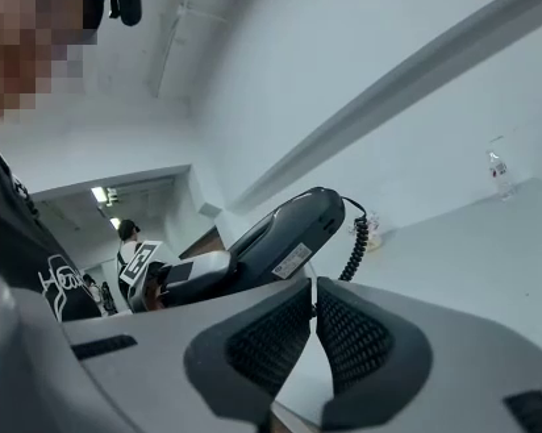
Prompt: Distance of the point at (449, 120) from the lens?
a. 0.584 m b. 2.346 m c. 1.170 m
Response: a

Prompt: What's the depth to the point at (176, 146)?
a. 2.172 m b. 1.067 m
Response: a

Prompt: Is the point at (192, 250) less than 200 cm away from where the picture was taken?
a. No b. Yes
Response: a

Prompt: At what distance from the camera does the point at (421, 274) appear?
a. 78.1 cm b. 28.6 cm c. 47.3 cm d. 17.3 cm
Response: c

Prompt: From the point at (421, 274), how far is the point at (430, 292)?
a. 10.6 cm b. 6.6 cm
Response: a

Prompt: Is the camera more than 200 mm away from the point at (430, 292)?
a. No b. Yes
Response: b

